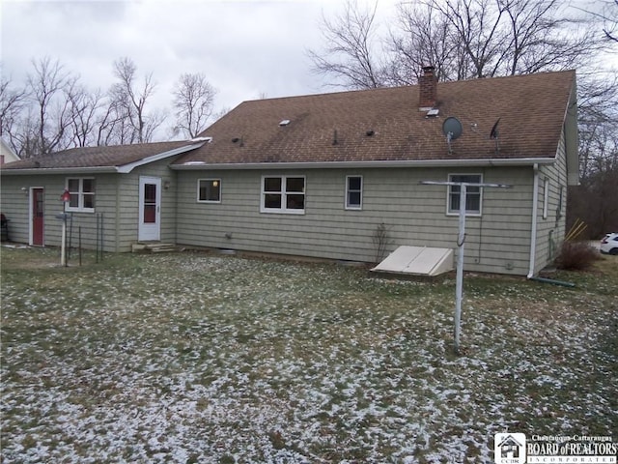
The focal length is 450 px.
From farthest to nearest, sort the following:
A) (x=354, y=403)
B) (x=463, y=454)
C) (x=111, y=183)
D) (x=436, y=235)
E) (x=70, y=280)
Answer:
(x=111, y=183), (x=436, y=235), (x=70, y=280), (x=354, y=403), (x=463, y=454)

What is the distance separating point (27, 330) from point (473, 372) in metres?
5.57

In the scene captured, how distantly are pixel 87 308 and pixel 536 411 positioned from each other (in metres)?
6.27

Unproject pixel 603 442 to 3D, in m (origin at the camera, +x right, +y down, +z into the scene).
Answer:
(2.26, 1.61, 3.49)

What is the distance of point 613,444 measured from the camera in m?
3.47

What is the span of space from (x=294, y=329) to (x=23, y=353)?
3237 millimetres

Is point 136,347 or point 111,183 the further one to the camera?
point 111,183

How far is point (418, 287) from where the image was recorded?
927 cm

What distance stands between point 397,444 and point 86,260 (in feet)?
35.0

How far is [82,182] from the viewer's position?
1425cm

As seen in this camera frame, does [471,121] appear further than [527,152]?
Yes

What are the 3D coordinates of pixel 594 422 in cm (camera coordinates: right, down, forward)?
(237, 158, 377)

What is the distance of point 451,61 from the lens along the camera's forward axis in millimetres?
25109

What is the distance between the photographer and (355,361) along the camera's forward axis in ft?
16.7

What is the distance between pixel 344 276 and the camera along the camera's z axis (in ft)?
34.3

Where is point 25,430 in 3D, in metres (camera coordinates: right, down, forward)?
(-2.21, 1.55, 3.55)

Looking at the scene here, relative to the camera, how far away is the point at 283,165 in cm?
1280

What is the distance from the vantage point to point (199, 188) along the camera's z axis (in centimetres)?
1475

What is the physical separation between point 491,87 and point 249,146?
7605mm

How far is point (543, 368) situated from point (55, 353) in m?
5.47

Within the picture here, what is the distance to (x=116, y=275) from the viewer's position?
977 cm

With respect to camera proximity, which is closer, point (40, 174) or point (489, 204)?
point (489, 204)

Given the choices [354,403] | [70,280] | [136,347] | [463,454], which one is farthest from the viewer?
[70,280]
